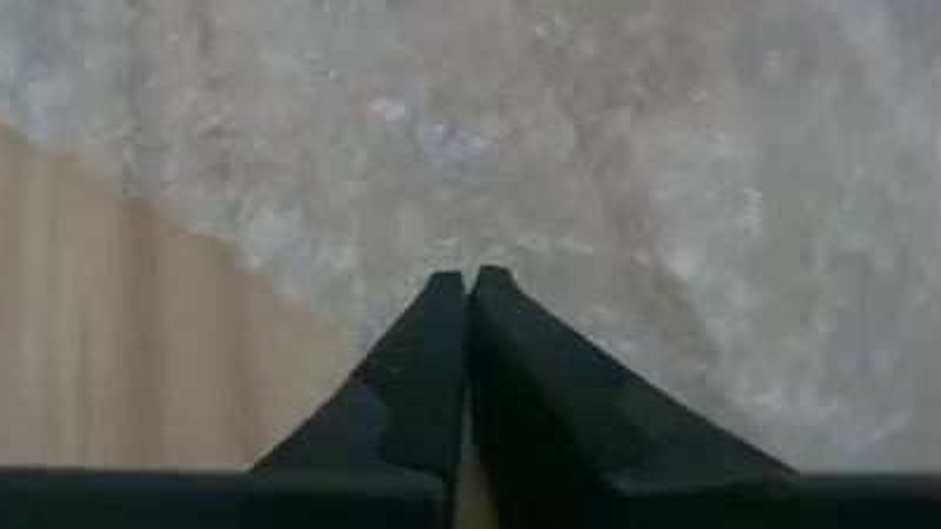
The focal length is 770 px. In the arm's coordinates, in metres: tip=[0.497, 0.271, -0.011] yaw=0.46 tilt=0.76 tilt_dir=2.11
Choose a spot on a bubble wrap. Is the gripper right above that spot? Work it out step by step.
Bubble wrap: pixel (577, 29)
Going straight down, the gripper lands at: (462, 304)
Error right in the picture ≈ 0.020 m
Error up in the picture ≈ 0.042 m
Picture right, in the arm's axes = (cos(yaw), sin(yaw)) = (cos(0.46), sin(0.46)) = (0.896, 0.444)
Picture up, in the arm's axes = (-sin(yaw), cos(yaw)) = (-0.444, 0.896)
Move = error right · picture right + error up · picture up = 0.020 · (0.896, 0.444) + 0.042 · (-0.444, 0.896) = (-0.001, 0.047) m
Target = tip + move = (0.497, 0.271) + (-0.001, 0.047) = (0.496, 0.318) m
Distance to move = √((-0.001)² + 0.047²) = 0.047 m
Lined up (within 0.02 m)? 0.047 ≥ 0.02, so no
